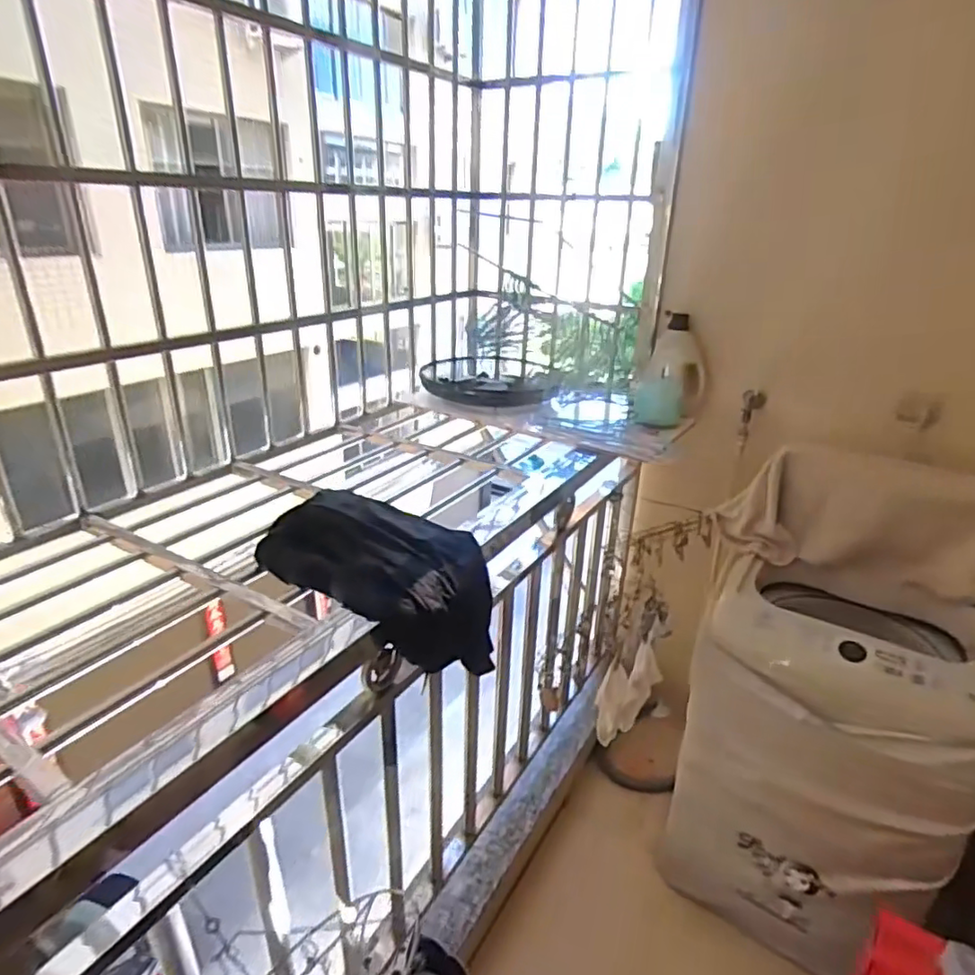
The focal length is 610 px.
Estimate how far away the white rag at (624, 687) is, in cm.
129.5
